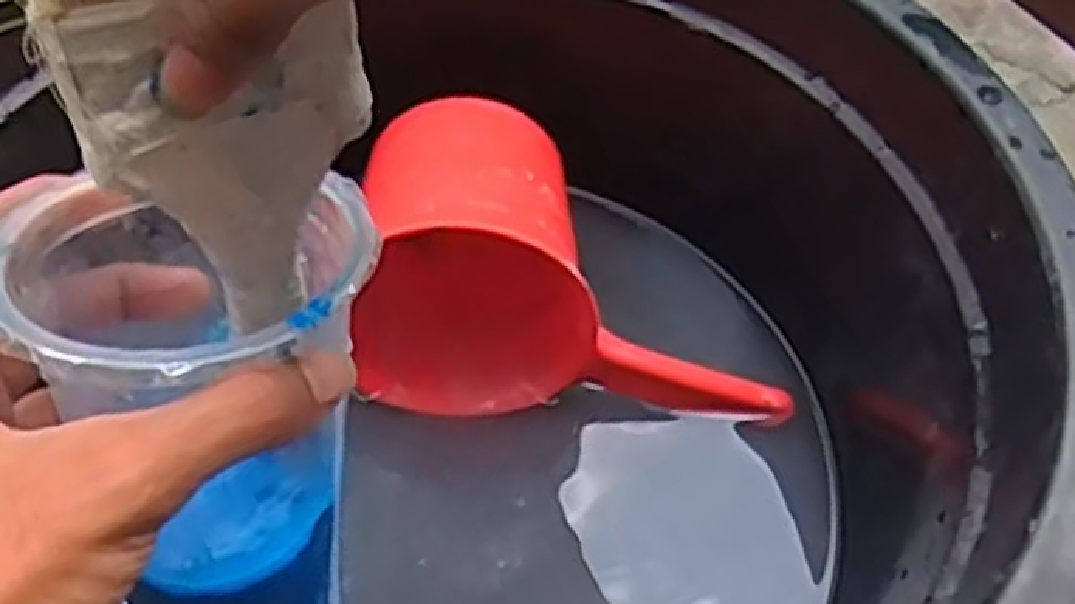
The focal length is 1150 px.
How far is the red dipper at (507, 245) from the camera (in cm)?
63.8
